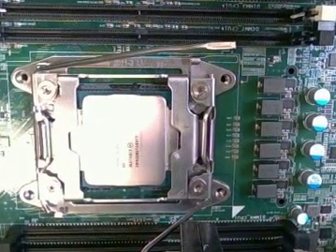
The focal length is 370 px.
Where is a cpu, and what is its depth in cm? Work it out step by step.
Position in the image: (124, 143)
Edges: (120, 94), (120, 186)
Size in pixels = 186 - 94 = 92 px
True size ≈ 4.2 cm
Depth = focal length × true size / size in pixels = 370 × 4.2 / 92 = 16.9 cm
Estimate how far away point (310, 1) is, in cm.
16.7
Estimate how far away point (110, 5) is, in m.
0.161
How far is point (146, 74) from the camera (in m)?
0.165
